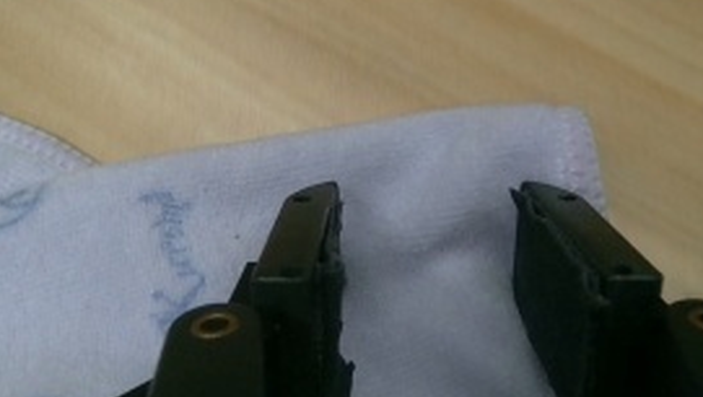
Judge whether the surface at (115, 221) lies more than 12 cm away from the camera.
=> nope
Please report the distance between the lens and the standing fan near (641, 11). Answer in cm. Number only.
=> not visible
How far off is the cloth near (92, 268) from whoever took this picture? Answer in cm. Number only.
=> 9.3
Guess how far the surface at (610, 359) is from the lens. Answer in cm. Number only.
=> 6.9
